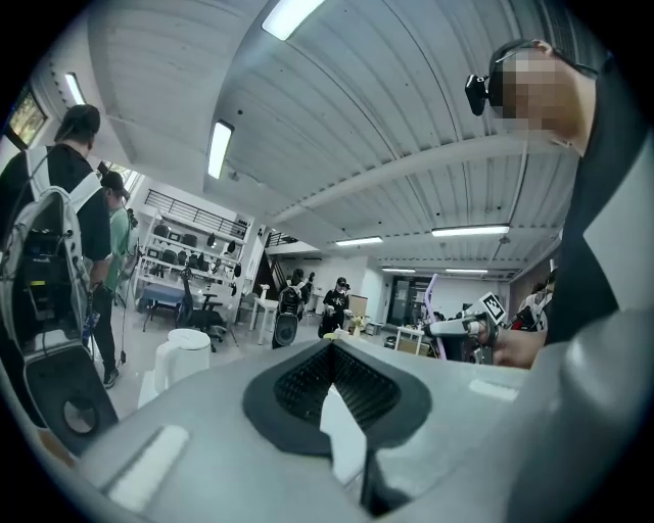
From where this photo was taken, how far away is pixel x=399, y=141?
4.3 feet
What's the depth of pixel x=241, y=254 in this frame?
10.9 feet
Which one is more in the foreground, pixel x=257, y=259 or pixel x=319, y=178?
Pixel x=319, y=178
